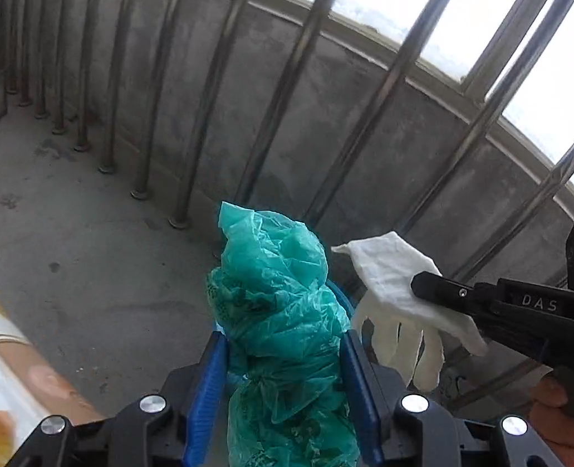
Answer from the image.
front-most of the surface at x=450, y=128, the surface at x=359, y=174: the surface at x=450, y=128
measured distance the surface at x=450, y=128 to the surface at x=308, y=114: 30 centimeters
the surface at x=398, y=461 range from camera: 6 centimeters
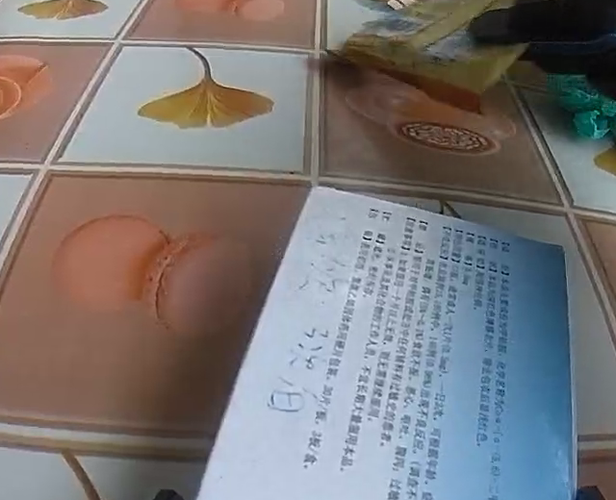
front-most of the surface at x=413, y=104, the surface at x=24, y=150: the surface at x=24, y=150
measured distance the surface at x=161, y=312 to the surface at x=345, y=320: 6 centimeters
the surface at x=395, y=414 range from camera: 11 centimeters
